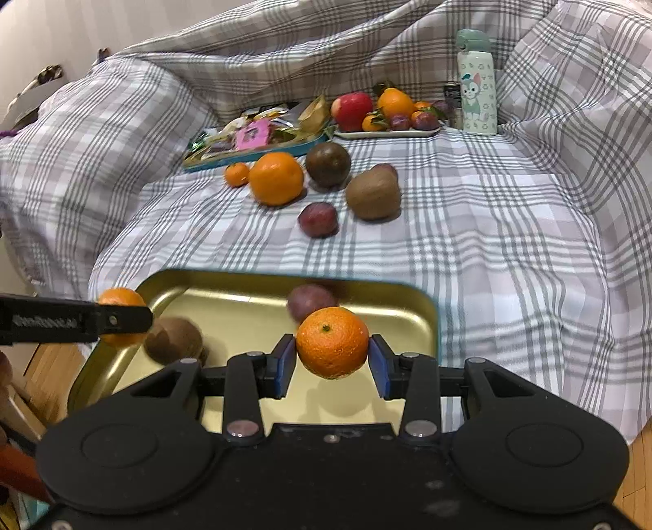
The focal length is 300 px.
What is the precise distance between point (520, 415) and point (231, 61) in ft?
2.294

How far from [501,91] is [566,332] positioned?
430mm

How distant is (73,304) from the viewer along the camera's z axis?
0.101 meters

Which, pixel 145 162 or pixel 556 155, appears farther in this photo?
pixel 145 162

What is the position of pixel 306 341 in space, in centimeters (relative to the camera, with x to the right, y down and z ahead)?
(-1.3, 3.4, 13.8)

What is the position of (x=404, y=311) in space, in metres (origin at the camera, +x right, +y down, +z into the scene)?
(0.060, 0.037, 0.256)

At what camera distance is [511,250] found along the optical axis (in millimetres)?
257

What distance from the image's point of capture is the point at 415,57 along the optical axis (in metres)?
0.462

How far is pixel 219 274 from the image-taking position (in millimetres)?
295

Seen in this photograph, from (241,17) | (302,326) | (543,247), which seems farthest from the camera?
(241,17)

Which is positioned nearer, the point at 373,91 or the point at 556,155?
the point at 556,155

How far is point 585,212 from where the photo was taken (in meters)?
0.269

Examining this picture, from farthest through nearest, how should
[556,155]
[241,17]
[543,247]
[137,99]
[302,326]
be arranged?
[137,99] → [241,17] → [556,155] → [543,247] → [302,326]

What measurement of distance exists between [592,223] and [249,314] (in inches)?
15.46

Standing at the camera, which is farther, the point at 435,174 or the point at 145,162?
the point at 145,162

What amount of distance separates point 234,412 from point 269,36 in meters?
0.709

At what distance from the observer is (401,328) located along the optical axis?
24.9 cm

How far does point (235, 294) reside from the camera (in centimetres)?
30.3

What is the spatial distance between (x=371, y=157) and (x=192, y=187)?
0.327 metres

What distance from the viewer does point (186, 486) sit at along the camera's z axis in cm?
3.7

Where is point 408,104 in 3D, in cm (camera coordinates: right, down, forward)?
(13.4, -29.6, 48.1)

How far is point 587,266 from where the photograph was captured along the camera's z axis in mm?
219

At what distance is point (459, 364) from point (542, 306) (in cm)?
8.2
